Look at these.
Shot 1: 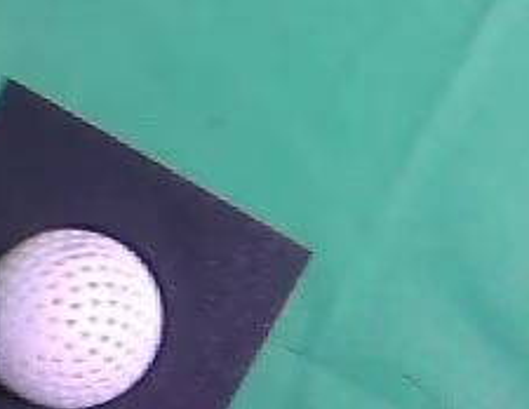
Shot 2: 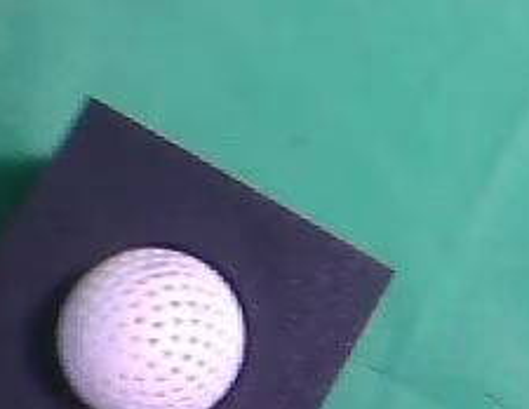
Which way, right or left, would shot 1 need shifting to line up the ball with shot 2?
right

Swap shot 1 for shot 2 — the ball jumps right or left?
right

